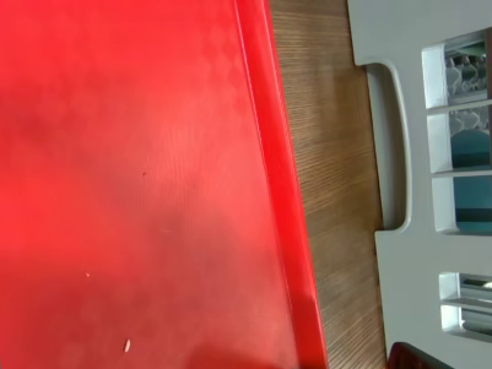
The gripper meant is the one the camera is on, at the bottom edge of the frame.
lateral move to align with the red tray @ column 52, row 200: left: 6.6 cm
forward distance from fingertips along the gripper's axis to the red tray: 9.9 cm
